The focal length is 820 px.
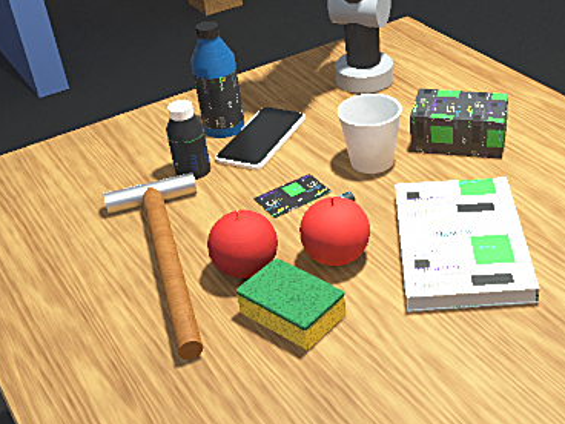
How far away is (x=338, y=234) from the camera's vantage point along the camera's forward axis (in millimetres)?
893

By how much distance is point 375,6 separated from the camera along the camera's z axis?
45.79 inches

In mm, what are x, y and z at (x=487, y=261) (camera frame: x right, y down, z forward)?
(223, 55, 883)

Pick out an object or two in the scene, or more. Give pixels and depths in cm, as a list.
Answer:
- phone (260, 139): 116.3 cm
- hammer (165, 252): 95.6 cm
- bottle (217, 83): 113.9 cm
- box (459, 123): 105.9 cm

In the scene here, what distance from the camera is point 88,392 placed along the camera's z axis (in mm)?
839

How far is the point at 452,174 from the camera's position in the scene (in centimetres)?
105.8

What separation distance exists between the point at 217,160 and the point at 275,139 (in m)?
0.087

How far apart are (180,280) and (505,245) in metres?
0.360

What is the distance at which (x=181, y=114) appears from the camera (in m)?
1.063

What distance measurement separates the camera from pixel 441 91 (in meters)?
1.117

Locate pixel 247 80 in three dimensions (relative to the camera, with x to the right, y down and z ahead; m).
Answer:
(-0.054, -0.210, 1.325)

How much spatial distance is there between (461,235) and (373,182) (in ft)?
0.580

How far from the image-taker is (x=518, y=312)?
2.774 feet

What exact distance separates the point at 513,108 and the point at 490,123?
0.150 metres

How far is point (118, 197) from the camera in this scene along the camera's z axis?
1.058 metres
